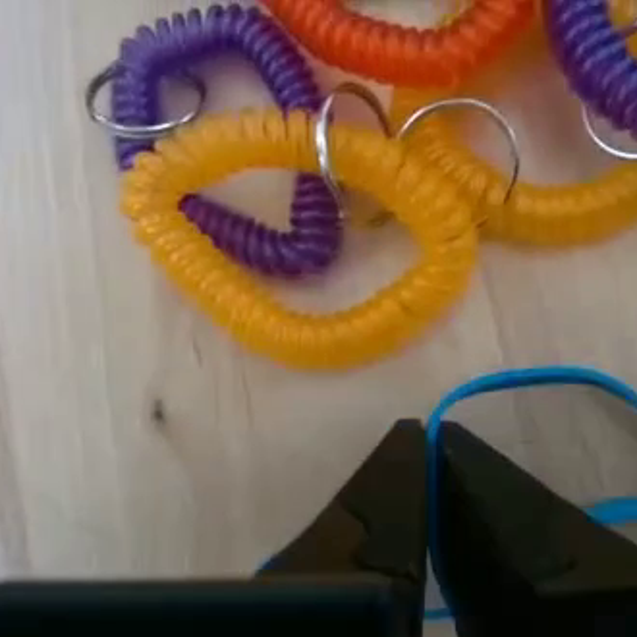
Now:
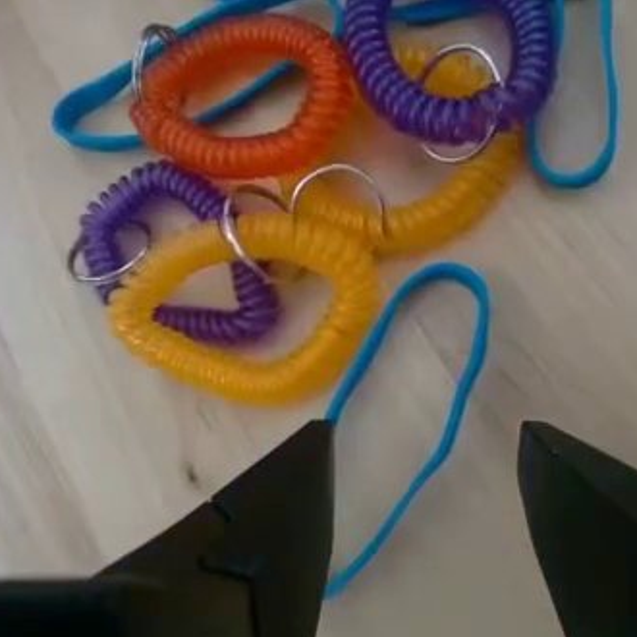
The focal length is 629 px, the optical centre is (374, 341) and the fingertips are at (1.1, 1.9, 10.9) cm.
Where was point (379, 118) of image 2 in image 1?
[556, 67]
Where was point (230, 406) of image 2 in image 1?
[233, 346]
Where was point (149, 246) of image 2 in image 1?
[199, 112]
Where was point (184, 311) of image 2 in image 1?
[220, 212]
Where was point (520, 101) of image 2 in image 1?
out of view
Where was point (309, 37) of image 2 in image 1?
out of view
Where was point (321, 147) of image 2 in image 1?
[468, 72]
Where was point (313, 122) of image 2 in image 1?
[474, 36]
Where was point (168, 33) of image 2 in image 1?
out of view
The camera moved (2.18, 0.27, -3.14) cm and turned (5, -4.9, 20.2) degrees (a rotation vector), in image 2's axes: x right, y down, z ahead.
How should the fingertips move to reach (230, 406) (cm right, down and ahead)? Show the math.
Same point in image 1: (233, 346)
Lens distortion: small
With the camera's turn undone = (233, 346) rotated by (-5, 4.9, -20.2) degrees = (306, 438)
Disparity in x = 306 - 230 = 76 px
Pixels from centre = 306 - 374 = -68 px
Depth = (focal length * move right - pixels from centre * move ahead) / disparity = (629 * 2.18 - (-68) * (-3.14)) / 76 = (1371.22 - 213.52) / 76 = 1157.7 / 76 = 15.2 cm
Right of the camera = (x - centre x) * depth / focal length = (230 - 374) * 15.2 / 629 = -3.5 cm
Down from the camera = (y - centre y) * depth / focal length = (406 - 341) * 15.2 / 629 = 1.6 cm
Offset = (right, down, depth) - fingertips = (-3.5, 1.6, 15.2) - (1.1, 1.9, 10.9) = (-4.6, -0.3, 4.3) cm
Between the fingers? no
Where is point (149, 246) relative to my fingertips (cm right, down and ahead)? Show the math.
Same point in image 1: (199, 112)
Lens distortion: small
With the camera's turn undone = (199, 112) rotated by (-5, 4.9, -20.2) degrees = (203, 237)
Disparity in x = 203 - 149 = 54 px
Pixels from centre = 203 - 374 = -171 px
Depth = (focal length * move right - pixels from centre * move ahead) / disparity = (629 * 2.18 - (-171) * (-3.14)) / 54 = (1371.22 - 536.94) / 54 = 834.28 / 54 = 15.4 cm
Right of the camera = (x - centre x) * depth / focal length = (149 - 374) * 15.4 / 629 = -5.5 cm
Down from the camera = (y - centre y) * depth / focal length = (246 - 341) * 15.4 / 629 = -2.3 cm
Offset = (right, down, depth) - fingertips = (-5.5, -2.3, 15.4) - (1.1, 1.9, 10.9) = (-6.6, -4.2, 4.5) cm
Between the fingers? no
